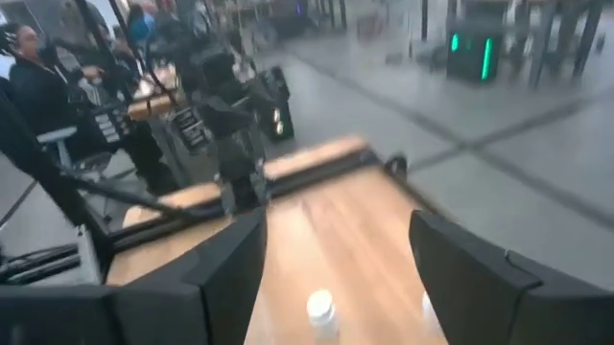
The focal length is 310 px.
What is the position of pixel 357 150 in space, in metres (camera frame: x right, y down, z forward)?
(0.156, -0.058, 0.935)

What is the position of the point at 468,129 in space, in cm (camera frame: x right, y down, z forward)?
(141.0, -34.8, 266.6)

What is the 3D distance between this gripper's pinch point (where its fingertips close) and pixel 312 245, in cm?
58.7

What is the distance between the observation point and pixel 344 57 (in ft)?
16.455

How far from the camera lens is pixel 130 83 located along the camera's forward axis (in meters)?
2.208

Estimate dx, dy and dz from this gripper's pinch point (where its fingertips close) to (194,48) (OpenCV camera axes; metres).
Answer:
(-0.187, -0.211, 0.379)

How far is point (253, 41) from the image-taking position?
5486 mm

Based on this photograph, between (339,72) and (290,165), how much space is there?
3.957 meters

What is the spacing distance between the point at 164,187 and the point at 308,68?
137.19 inches

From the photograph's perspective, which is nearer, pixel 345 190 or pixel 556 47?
pixel 345 190

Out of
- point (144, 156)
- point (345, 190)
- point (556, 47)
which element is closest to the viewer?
point (345, 190)

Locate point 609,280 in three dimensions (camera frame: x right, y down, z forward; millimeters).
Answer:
(1376, 500, 1391)

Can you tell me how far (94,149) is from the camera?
205.8 cm

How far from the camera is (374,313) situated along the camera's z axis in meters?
0.523

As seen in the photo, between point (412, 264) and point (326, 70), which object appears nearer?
point (412, 264)

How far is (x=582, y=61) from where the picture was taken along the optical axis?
3.116 metres

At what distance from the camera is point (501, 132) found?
254.6cm

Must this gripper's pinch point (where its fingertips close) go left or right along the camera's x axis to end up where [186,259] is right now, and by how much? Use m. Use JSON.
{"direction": "left", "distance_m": 0.036}

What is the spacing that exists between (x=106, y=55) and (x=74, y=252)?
6.386 feet

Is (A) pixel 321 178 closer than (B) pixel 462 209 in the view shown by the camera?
Yes

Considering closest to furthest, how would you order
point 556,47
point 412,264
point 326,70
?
point 412,264, point 556,47, point 326,70

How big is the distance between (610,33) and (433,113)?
253.8 centimetres

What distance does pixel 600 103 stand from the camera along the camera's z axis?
2607mm

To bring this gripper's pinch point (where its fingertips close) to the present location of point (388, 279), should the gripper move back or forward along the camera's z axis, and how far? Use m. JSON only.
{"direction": "forward", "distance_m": 0.464}

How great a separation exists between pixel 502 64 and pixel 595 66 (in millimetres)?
831

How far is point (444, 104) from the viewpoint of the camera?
10.327ft

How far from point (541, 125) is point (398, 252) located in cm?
264.3
